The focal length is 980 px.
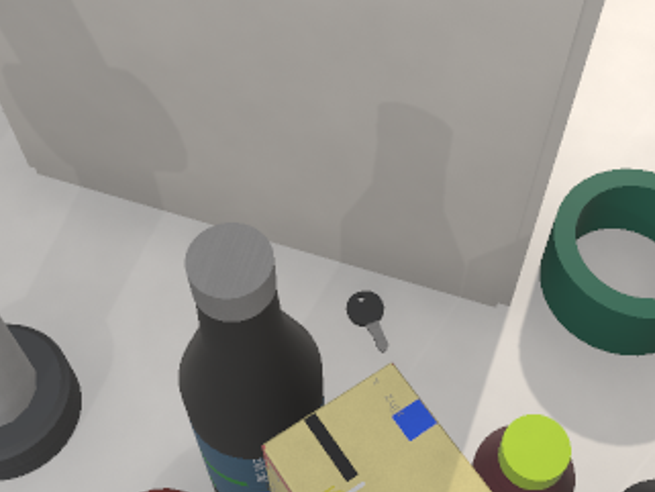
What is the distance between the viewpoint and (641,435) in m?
0.54

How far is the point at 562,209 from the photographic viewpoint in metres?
0.56

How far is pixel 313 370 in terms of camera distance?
0.41m

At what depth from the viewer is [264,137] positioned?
1.706 feet

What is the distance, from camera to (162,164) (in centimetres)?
57.8

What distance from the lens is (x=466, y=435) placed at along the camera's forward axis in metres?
0.55

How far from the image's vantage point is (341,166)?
0.52m
